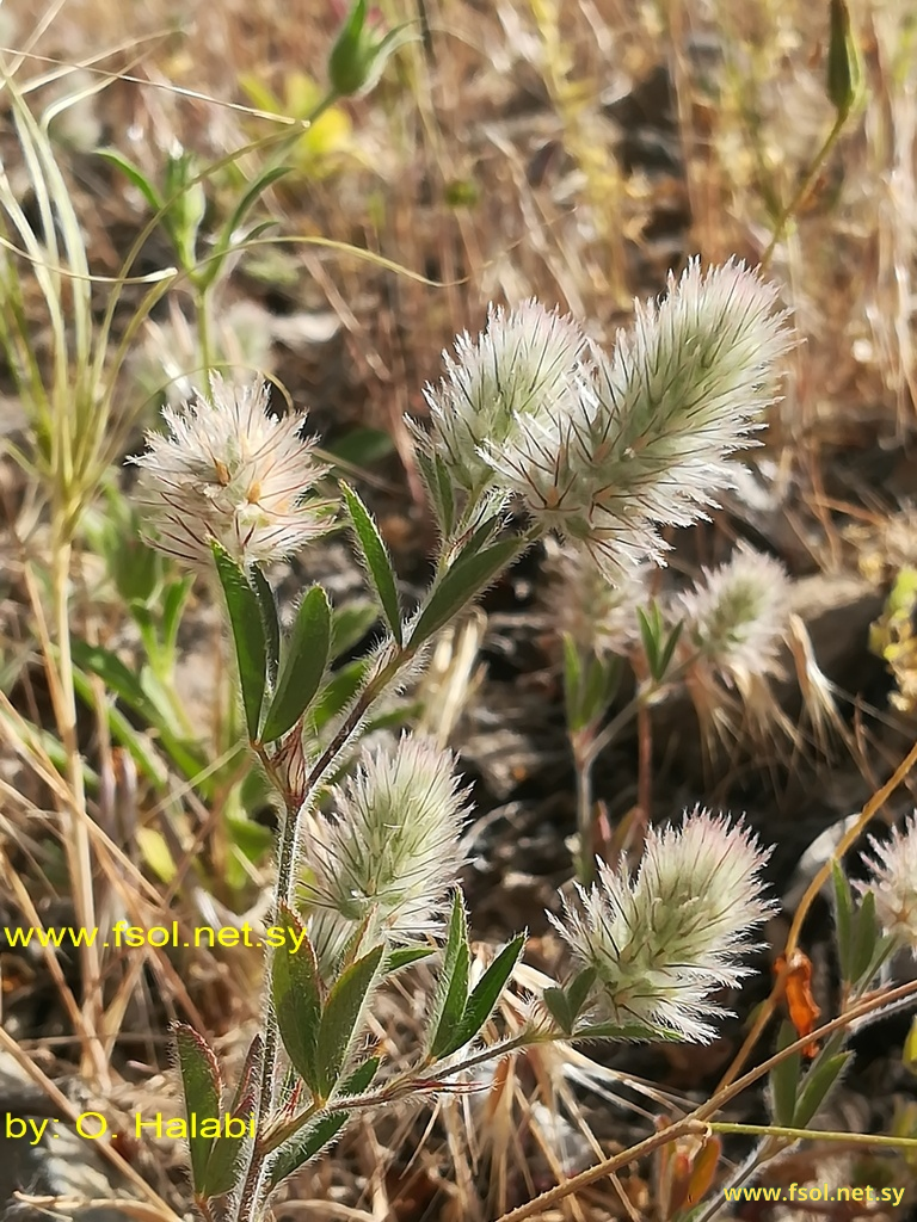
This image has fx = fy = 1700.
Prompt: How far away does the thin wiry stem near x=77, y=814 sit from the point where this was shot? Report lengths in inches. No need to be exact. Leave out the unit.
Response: 6

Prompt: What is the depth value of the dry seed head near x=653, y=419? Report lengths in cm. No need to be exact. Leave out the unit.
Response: 12

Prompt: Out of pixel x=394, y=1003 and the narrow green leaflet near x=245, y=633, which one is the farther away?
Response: pixel x=394, y=1003

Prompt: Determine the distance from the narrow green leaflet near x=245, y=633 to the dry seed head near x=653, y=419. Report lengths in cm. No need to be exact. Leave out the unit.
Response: 3

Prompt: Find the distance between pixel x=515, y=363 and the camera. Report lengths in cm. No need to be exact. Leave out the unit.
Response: 12

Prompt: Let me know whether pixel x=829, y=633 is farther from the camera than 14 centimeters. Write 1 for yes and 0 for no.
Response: 1

